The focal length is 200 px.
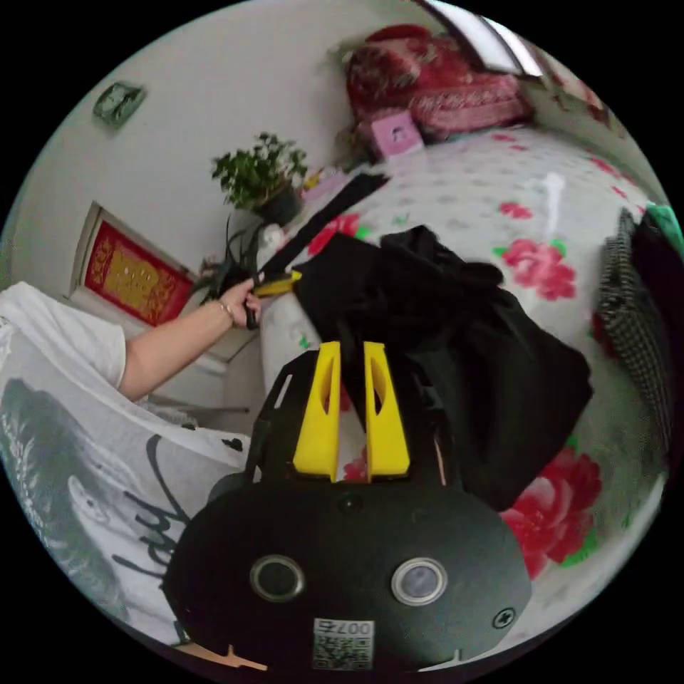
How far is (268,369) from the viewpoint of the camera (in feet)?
1.572

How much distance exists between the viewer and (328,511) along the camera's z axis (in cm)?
4.3

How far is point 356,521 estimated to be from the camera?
41 millimetres

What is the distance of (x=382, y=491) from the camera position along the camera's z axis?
4.8cm

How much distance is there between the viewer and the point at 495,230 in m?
0.345

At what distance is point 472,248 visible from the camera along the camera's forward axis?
1.177 ft

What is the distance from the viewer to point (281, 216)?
93.0 centimetres

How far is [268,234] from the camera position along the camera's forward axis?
94.0 cm
